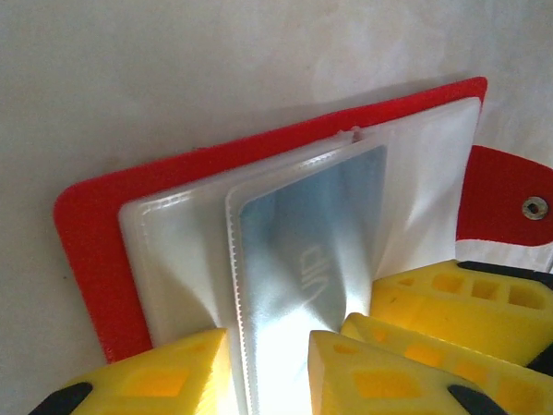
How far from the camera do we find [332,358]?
0.240ft

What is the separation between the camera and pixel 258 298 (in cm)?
9.4

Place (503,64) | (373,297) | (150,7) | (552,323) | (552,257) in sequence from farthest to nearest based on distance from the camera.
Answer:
(552,257) > (503,64) > (373,297) > (552,323) > (150,7)

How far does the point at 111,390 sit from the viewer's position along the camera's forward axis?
0.060 m

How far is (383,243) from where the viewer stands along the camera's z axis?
12.7 centimetres

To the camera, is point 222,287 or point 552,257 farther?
point 552,257

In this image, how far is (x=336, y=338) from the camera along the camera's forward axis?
0.272 feet

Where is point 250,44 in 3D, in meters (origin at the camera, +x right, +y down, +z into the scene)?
(-0.006, -0.037, 0.082)

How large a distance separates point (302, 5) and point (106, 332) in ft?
0.285

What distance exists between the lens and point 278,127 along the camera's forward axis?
9.4 cm

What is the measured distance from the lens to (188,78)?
2.97 inches

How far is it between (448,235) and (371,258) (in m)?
0.059

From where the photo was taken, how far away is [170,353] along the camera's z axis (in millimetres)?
74

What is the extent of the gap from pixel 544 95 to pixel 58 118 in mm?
235

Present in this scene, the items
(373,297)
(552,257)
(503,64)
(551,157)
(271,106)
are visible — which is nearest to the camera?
(271,106)

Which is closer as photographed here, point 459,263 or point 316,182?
point 316,182

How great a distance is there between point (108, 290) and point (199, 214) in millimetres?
24

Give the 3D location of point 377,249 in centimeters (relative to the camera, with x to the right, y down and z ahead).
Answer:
(3.4, 1.4, 12.5)

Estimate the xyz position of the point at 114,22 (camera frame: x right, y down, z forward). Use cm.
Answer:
(-2.9, -3.3, 6.4)

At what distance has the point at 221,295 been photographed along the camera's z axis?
0.087 metres

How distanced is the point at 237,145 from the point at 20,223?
0.148ft

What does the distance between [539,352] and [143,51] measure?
0.464 ft

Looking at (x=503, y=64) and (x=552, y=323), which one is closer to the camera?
(x=552, y=323)
